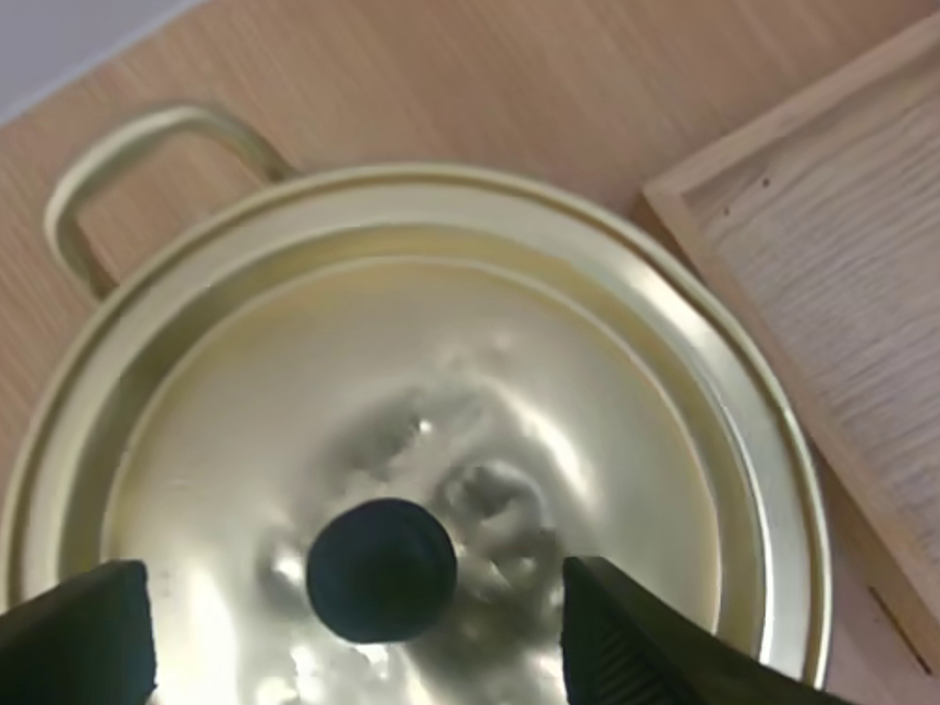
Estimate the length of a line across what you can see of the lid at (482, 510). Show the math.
True size ≈ 17.2 cm
Opposite edges: (8, 510), (818, 510)
Size in the image = 818 - 8 = 810 px
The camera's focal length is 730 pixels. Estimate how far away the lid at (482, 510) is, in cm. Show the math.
Depth = focal length * true size / size in the image = 730 * 17.2 / 810 = 15.5 cm
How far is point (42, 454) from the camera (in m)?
0.162
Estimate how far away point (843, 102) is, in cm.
20.8
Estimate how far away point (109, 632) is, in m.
0.102
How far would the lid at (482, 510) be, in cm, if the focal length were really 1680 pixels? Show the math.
Depth = focal length * true size / size in the image = 1680 * 17.2 / 810 = 35.7 cm
